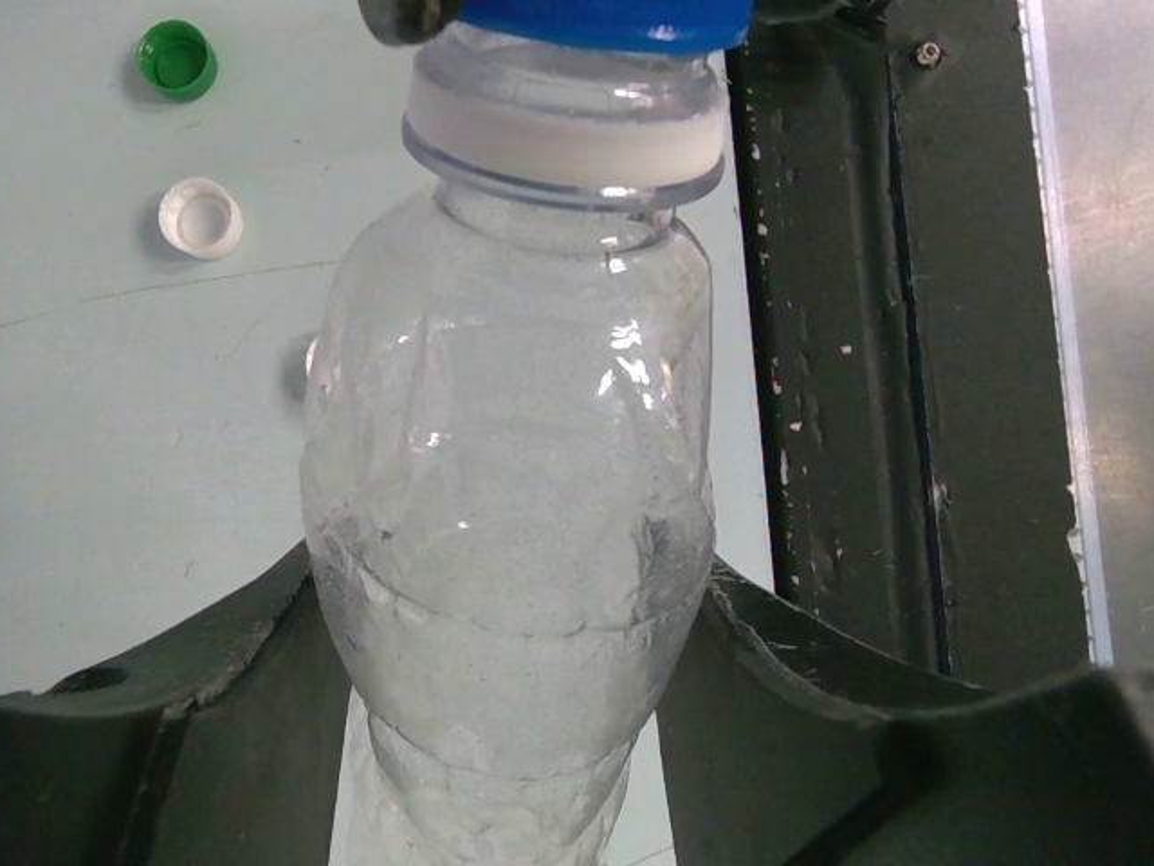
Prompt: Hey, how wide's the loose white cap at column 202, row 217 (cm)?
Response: I'd put it at 3.5 centimeters.

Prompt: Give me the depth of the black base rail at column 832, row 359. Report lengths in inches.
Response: The camera is 12.7 inches from the black base rail at column 832, row 359.

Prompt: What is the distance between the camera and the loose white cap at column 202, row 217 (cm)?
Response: The depth is 32.3 centimeters.

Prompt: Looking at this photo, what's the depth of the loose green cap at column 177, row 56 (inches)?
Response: It's 12.9 inches away.

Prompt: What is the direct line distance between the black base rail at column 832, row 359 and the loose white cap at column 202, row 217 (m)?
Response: Somewhere around 0.269 meters.

